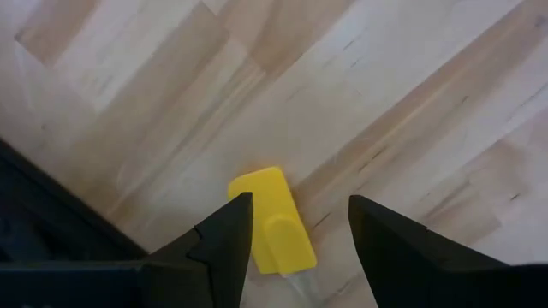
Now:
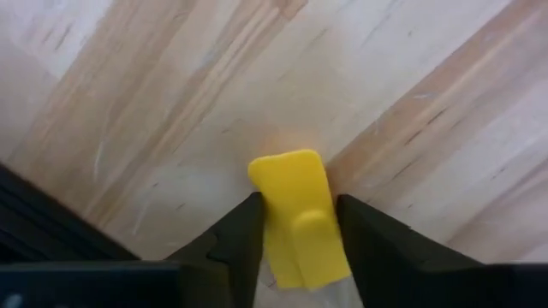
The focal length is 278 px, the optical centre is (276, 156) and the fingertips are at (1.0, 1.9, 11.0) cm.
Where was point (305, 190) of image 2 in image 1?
[273, 199]
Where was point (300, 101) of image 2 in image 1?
[278, 137]
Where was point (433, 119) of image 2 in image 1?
[377, 154]
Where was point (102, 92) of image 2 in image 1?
[130, 124]
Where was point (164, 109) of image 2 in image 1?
[177, 139]
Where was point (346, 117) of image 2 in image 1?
[312, 151]
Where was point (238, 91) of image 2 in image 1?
[233, 127]
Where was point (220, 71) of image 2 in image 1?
[220, 114]
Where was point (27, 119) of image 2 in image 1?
[70, 140]
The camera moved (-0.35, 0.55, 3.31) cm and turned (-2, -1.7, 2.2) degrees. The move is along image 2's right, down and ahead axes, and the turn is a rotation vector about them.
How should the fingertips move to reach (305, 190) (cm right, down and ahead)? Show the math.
In image 1: (273, 199)
Lens distortion: small, but the shift is too small to rely on once the turn is undone
Estimated depth ≈ 9.6 cm
Right of the camera = (x − centre x) × depth ÷ focal length = (305 − 276) × 9.6 ÷ 278 = 1.0 cm
Down from the camera = (y − centre y) × depth ÷ focal length = (190 − 156) × 9.6 ÷ 278 = 1.2 cm
From the fingertips = (right, down, depth) − fingertips = (1.0, 1.2, 9.6) − (1.0, 1.9, 11.0) = (0.0, -0.7, -1.4) cm
Between the fingers? maybe
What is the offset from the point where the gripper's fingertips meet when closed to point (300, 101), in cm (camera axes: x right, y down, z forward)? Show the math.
In image 1: (278, 137)
Lens distortion: small
Corrected for the turn = (278, 137) rotated by (2, 1.7, -2.2) degrees = (285, 127)
Disparity in y = 127 − 101 = 26 px
Pixels from centre = 127 − 156 = -29 px
Depth = (focal length × move down − pixels from centre × move ahead) ÷ disparity = (278 × 0.55 − (-29) × 3.31) ÷ 26 = (152.9 − (-95.99)) ÷ 26 = 248.89 ÷ 26 = 9.6 cm
Right of the camera = (x − centre x) × depth ÷ focal length = (300 − 276) × 9.6 ÷ 278 = 0.8 cm
Down from the camera = (y − centre y) × depth ÷ focal length = (101 − 156) × 9.6 ÷ 278 = -1.9 cm
From the fingertips = (right, down, depth) − fingertips = (0.8, -1.9, 9.6) − (1.0, 1.9, 11.0) = (-0.2, -3.8, -1.4) cm
Between the fingers? no
